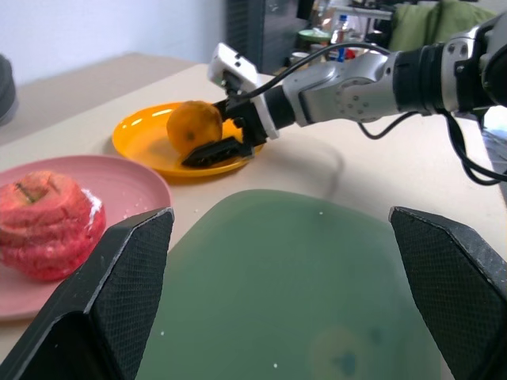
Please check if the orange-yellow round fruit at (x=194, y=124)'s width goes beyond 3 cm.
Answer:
yep
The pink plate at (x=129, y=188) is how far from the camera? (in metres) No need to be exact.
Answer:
Estimated at 0.33 m.
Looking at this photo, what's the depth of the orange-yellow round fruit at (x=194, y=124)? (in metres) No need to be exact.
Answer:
About 0.36 m from the camera.
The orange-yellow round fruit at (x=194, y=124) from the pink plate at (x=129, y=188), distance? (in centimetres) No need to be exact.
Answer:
Roughly 10 cm.
